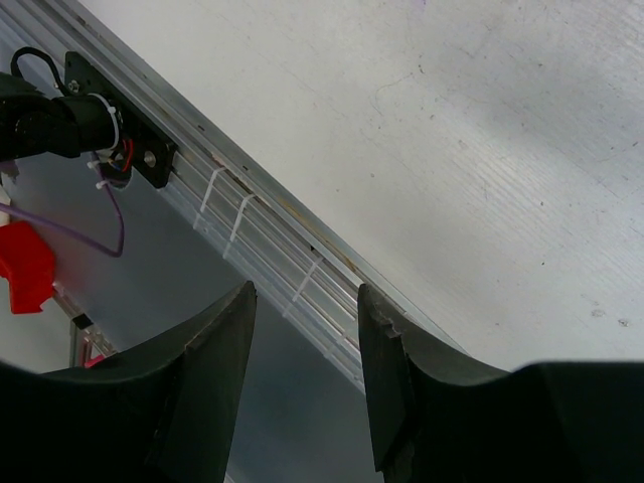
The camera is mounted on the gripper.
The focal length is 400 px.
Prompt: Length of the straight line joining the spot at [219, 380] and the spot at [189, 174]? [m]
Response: Around 0.399 metres, point to point.

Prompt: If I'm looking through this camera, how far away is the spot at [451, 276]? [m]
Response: Estimated at 0.319 metres.

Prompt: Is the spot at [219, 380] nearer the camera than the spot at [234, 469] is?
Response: yes

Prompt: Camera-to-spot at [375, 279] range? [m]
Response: Close to 0.365 metres.

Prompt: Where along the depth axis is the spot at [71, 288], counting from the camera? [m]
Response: Somewhere near 0.770 metres.

